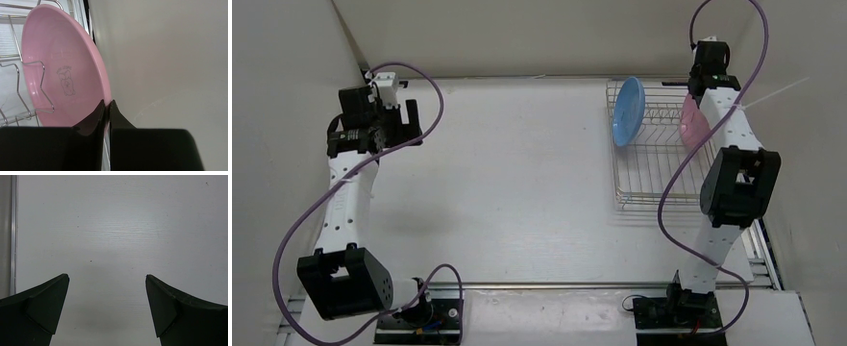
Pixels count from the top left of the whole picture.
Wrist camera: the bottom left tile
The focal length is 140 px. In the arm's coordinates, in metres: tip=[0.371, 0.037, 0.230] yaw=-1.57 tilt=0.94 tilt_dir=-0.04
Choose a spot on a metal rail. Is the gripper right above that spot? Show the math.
Metal rail: pixel (13, 236)
Spot straight below the gripper: (105, 272)
Error right in the image ~ -0.248 m
Error up in the image ~ 0.096 m
Image right, in the arm's axes = (cos(yaw), sin(yaw)) = (cos(-1.57), sin(-1.57)) = (0.001, -1.000)
Image up, in the arm's axes = (-sin(yaw), cos(yaw)) = (1.000, 0.001)
Move = error right * image right + error up * image up = -0.248 * (0.001, -1.000) + 0.096 * (1.000, 0.001) = (0.096, 0.248) m
Goal = tip + move = (0.371, 0.037) + (0.096, 0.248) = (0.467, 0.285) m
Distance to move = sqrt(0.096**2 + 0.248**2) = 0.266 m
Lined up (within 0.02 m)? 0.266 >= 0.02, so no
